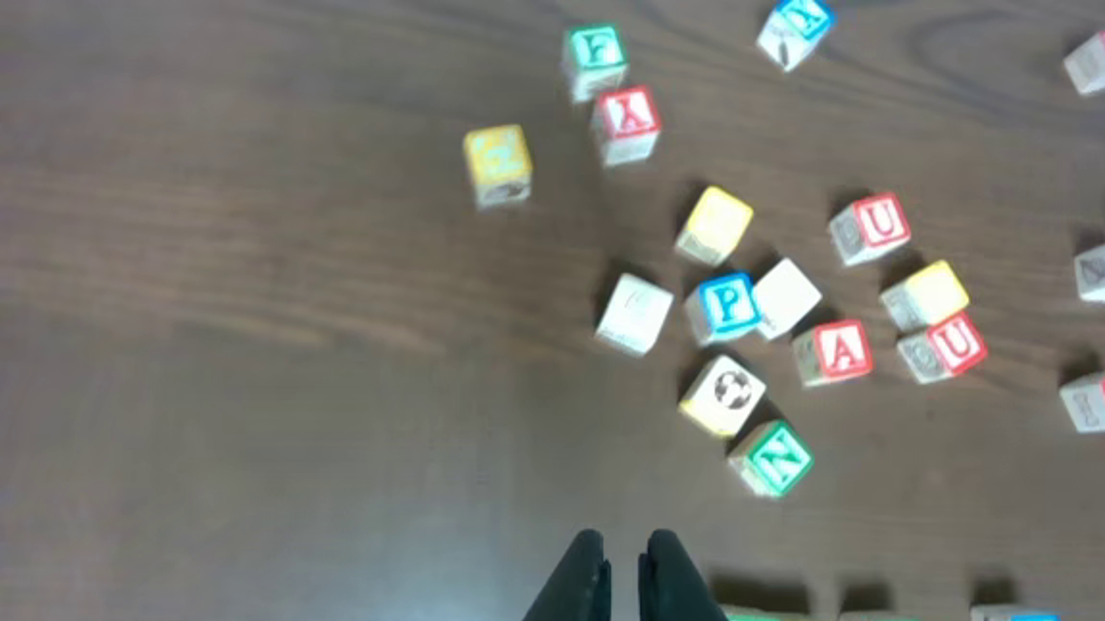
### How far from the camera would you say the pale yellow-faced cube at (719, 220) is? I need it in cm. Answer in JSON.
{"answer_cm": 34.9}

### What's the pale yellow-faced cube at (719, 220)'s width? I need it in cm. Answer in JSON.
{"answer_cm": 3.0}

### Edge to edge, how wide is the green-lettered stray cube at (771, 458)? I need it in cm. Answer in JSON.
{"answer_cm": 3.5}

